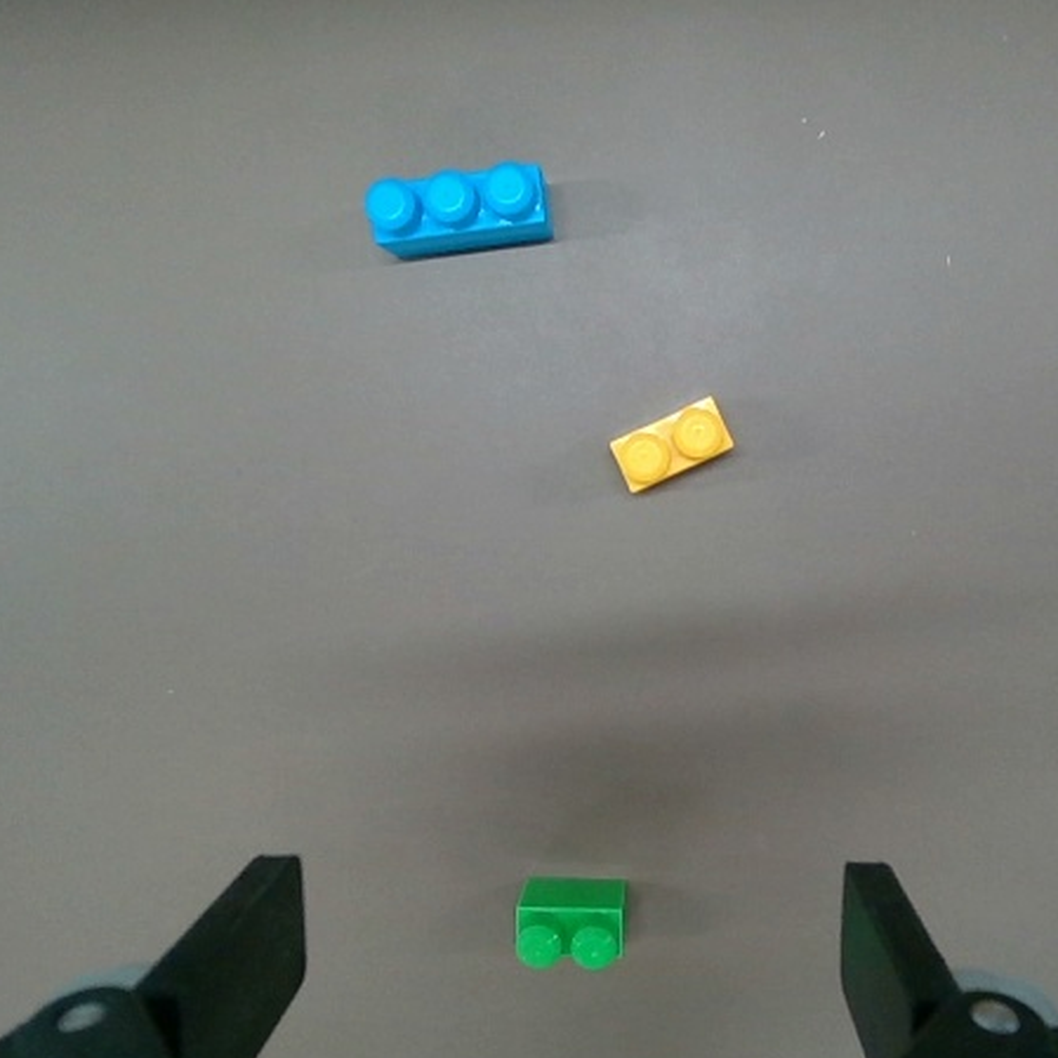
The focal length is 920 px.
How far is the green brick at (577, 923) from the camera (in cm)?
52.9
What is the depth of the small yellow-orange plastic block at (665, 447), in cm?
49.2
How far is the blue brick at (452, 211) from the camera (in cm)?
49.1
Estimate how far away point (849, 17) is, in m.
0.510
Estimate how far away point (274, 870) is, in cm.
14.0
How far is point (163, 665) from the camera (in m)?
0.561
